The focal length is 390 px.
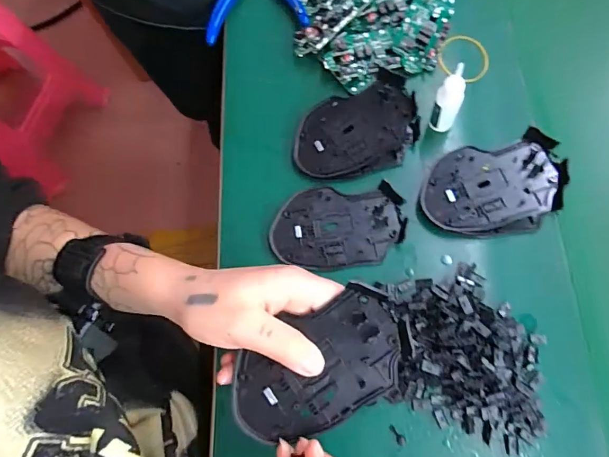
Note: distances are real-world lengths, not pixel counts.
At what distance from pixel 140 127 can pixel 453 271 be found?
124.5 centimetres

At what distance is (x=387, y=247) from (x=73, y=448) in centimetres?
24.5

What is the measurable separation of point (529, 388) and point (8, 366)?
327 mm

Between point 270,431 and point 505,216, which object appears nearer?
point 270,431

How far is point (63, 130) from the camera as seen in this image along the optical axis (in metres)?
1.277

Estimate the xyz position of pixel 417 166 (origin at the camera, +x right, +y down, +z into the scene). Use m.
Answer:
(0.109, -0.060, 0.365)

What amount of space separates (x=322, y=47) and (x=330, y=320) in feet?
0.893

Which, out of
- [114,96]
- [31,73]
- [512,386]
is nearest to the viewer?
[512,386]

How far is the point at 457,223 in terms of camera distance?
12.50 inches

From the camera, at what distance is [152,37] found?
501 millimetres

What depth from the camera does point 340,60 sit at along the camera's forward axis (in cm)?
38.1

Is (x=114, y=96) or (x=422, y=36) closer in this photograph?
(x=422, y=36)

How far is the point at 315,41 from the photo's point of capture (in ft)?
1.245

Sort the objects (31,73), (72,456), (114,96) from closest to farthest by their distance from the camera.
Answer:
(72,456)
(114,96)
(31,73)

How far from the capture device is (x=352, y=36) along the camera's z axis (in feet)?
1.285

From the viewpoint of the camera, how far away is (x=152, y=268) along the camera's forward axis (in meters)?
0.278

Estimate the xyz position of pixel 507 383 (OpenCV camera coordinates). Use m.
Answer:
(0.153, 0.117, 0.280)

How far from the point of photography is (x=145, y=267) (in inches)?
11.00

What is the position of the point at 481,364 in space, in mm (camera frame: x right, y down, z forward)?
(132, 101, 279)

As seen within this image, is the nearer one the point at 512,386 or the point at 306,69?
the point at 512,386

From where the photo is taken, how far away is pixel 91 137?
51.42 inches

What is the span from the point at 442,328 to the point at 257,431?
150 millimetres

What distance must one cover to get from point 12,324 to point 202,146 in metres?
1.218
